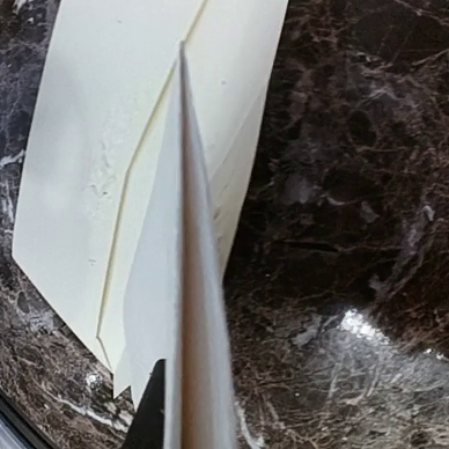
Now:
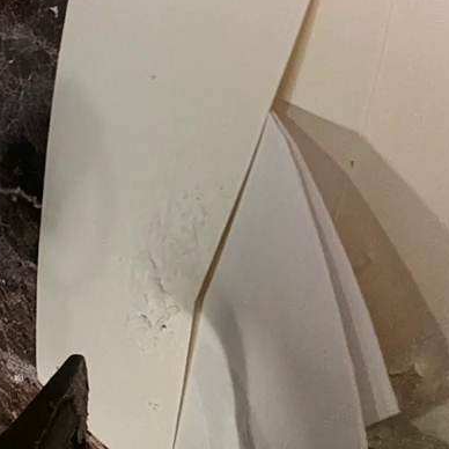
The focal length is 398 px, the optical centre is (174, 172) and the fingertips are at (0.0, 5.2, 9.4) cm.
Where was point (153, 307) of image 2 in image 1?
[100, 178]
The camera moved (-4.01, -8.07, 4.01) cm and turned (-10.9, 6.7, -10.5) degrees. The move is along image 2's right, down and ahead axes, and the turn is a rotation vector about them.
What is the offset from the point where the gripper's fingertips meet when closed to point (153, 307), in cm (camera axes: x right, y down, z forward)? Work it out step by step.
Match in image 1: (100, 178)
Lens distortion: small
Without the rotation = (100, 178) rotated by (10.9, -6.7, 10.5) degrees = (56, 82)
Disparity in y = 82 - 307 = -225 px
Pixels from centre = 82 - 172 = -90 px
Depth = (focal length * move down - pixels from centre * move ahead) / disparity = (398 * (-8.07) - (-90) * 4.01) / (-225) = (-3211.86 - (-360.9)) / (-225) = -2850.96 / (-225) = 12.7 cm
Right of the camera ≈ -0.7 cm
Down from the camera ≈ 4.5 cm
From the fingertips = (right, down, depth) - fingertips = (-0.7, 4.5, 12.7) - (0.0, 5.2, 9.4) = (-0.7, -0.7, 3.3) cm
Would closing now pinch that exact spot? no
